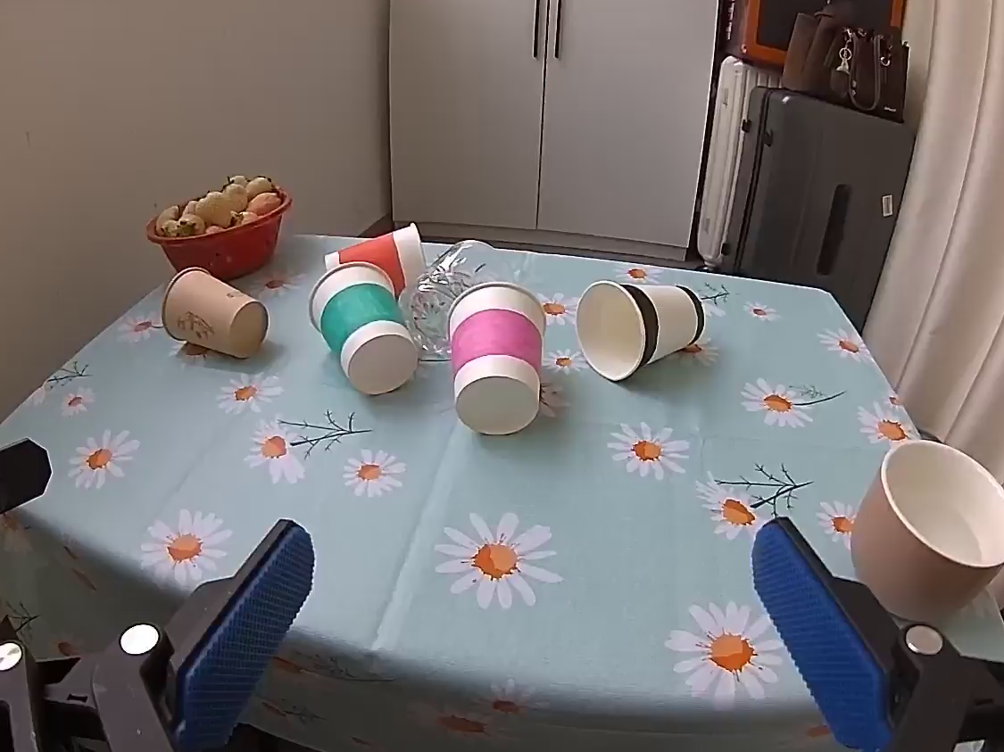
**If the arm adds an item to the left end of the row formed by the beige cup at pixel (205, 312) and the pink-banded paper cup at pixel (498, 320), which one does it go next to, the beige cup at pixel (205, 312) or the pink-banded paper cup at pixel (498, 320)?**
the beige cup

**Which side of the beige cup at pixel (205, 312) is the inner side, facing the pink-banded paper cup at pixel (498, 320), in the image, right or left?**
right

